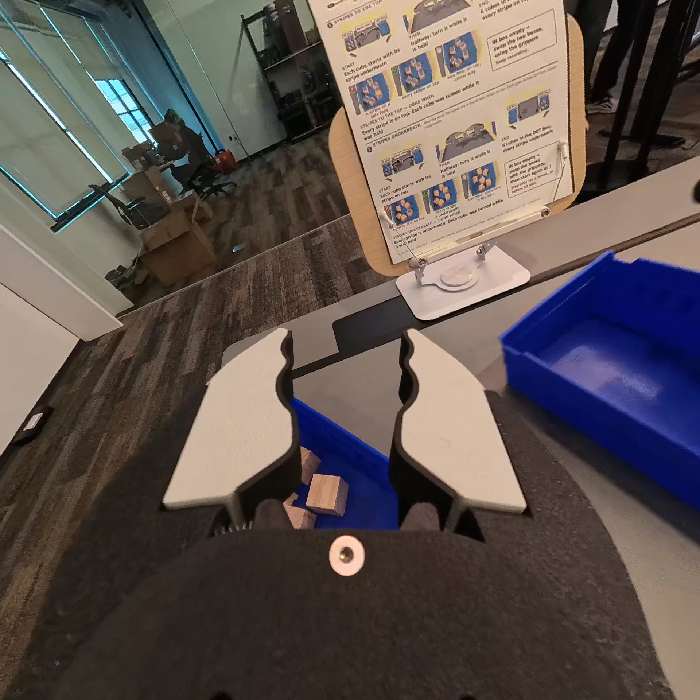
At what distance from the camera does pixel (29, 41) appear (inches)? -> Around 145.7 inches
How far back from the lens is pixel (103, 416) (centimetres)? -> Around 195.3 centimetres
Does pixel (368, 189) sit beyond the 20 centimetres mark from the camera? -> Yes
